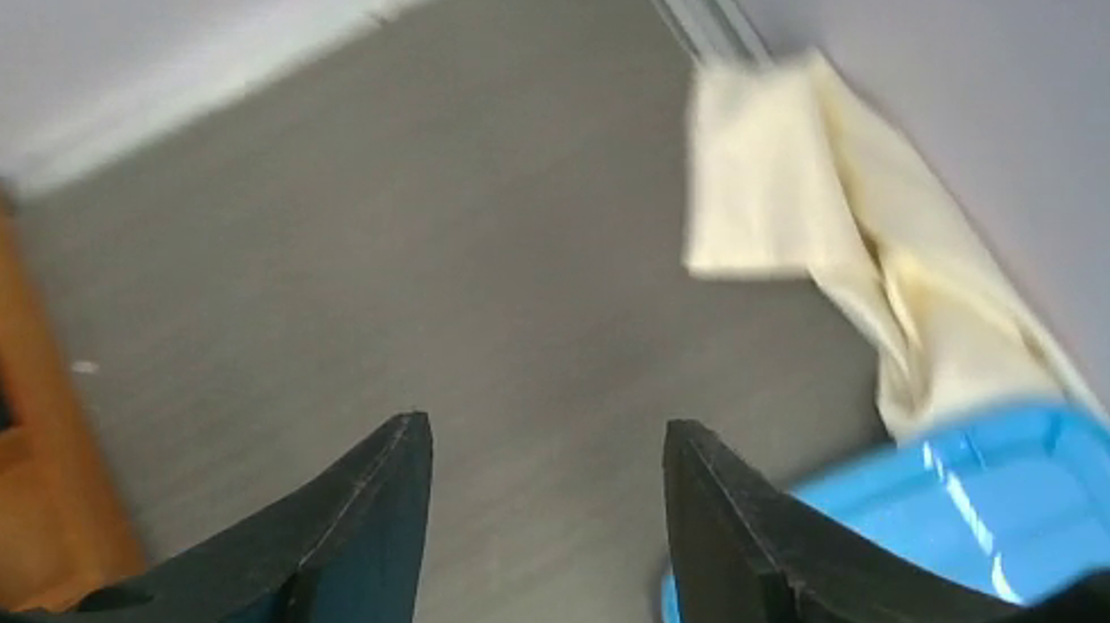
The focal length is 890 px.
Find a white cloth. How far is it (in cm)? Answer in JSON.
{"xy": [809, 186], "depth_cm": 48.7}
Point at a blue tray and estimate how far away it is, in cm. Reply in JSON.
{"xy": [1011, 501], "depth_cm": 43.5}
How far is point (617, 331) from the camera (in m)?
0.494
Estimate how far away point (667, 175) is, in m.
0.510
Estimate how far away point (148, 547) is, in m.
0.483
